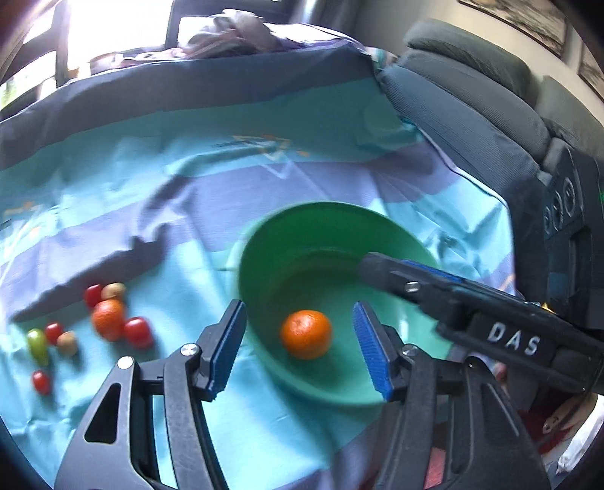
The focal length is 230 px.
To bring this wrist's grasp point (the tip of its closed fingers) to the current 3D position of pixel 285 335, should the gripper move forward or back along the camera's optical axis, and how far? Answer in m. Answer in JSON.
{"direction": "forward", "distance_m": 0.058}

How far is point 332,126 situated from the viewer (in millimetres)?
552

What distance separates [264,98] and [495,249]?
2.185 feet

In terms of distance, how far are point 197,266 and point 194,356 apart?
0.156m

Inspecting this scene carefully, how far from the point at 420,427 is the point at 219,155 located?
45.4cm

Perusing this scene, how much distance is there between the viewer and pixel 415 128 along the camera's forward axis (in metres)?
0.560

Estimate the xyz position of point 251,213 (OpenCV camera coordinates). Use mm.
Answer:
(-73, -47, 322)

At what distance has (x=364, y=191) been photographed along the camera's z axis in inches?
17.37

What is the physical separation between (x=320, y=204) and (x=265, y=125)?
1.266 feet

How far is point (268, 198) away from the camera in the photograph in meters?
0.352

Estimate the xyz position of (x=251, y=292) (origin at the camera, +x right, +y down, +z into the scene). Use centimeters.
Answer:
(-4.7, 4.2, 20.6)

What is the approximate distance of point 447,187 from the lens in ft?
1.650

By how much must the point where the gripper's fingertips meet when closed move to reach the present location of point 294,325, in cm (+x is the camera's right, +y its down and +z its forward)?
(-0.7, 3.1, 5.7)

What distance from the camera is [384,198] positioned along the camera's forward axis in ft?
1.511

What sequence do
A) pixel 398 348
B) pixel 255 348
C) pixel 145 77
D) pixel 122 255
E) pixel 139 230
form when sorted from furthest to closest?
pixel 145 77
pixel 139 230
pixel 122 255
pixel 255 348
pixel 398 348

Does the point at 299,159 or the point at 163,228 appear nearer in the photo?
the point at 163,228

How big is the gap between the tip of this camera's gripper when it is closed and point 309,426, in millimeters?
102

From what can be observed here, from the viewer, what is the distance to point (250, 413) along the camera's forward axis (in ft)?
0.496

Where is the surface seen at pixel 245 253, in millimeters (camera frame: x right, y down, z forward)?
(-47, 5, 188)

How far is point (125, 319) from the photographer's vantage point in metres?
0.171

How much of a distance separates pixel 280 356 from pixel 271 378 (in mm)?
41

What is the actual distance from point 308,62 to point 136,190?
48.3 cm

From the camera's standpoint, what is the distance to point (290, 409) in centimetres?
14.1

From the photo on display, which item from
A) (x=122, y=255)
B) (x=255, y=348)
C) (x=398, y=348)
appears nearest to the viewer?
(x=398, y=348)

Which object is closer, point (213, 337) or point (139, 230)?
point (213, 337)

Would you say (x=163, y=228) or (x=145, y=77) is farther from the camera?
(x=145, y=77)

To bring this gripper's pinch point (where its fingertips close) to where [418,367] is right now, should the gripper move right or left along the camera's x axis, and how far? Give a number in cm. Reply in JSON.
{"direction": "right", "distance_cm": 3.9}
